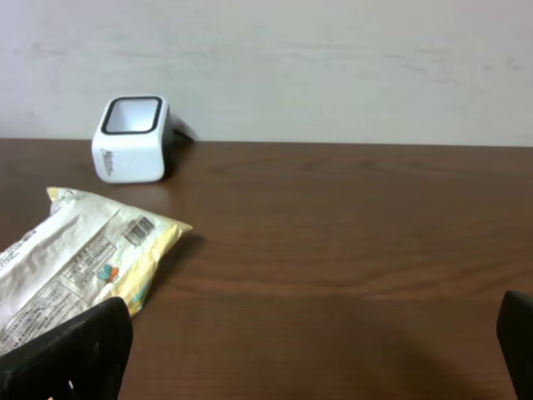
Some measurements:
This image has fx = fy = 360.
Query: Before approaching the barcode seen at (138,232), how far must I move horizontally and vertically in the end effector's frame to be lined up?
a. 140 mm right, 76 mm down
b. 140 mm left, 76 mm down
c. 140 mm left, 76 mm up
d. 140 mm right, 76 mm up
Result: b
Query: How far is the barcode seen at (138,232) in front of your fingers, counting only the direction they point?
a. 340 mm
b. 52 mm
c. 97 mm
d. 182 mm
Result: d
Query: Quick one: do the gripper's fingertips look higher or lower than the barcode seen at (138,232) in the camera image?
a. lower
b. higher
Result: a
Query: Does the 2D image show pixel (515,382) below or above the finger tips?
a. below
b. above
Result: a
